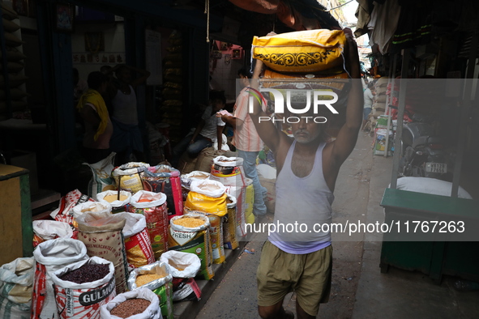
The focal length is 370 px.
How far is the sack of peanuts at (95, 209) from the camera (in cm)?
337.2
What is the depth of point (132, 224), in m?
3.196
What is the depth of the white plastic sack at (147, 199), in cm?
363.3
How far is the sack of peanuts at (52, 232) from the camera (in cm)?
318.6
